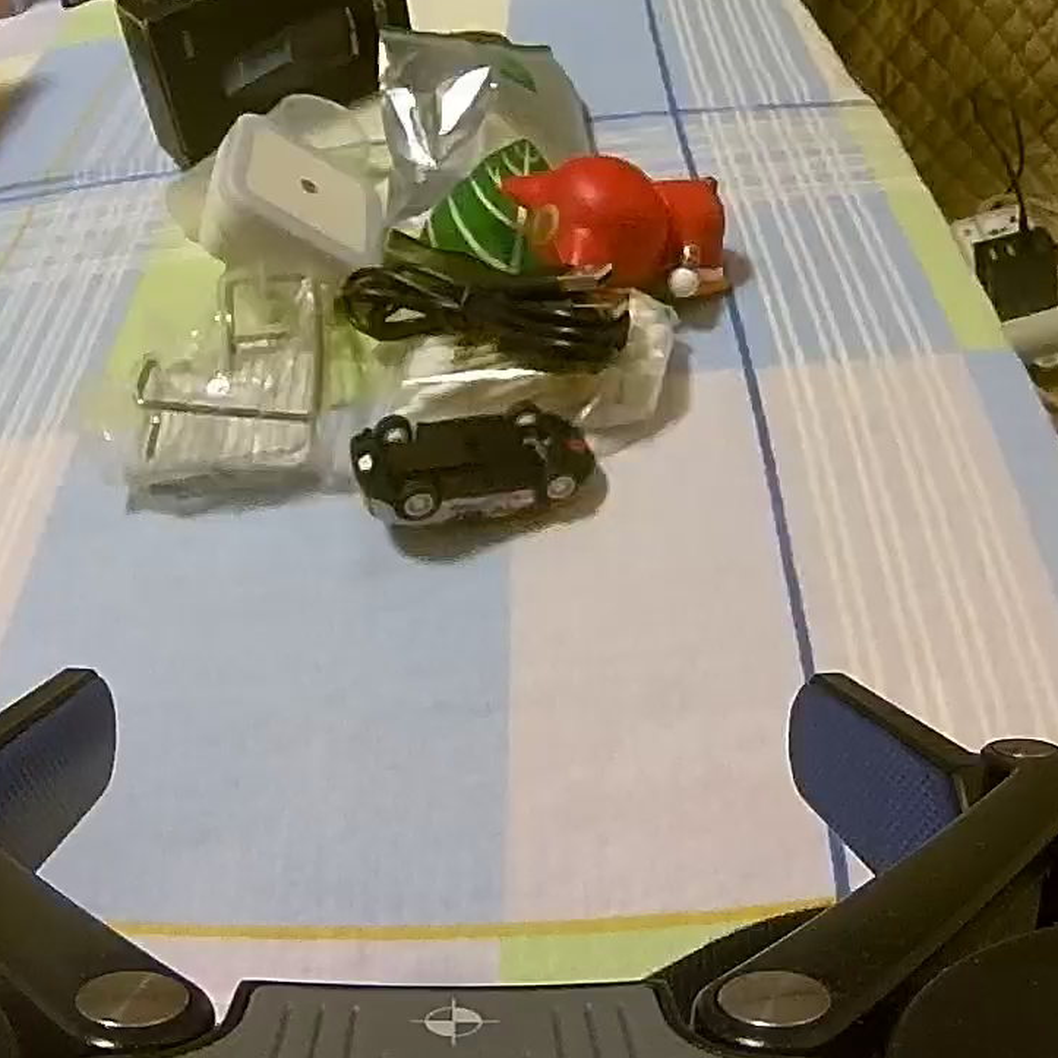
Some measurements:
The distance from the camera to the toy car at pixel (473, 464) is 29.9cm.
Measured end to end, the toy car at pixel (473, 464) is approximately 6.8cm.
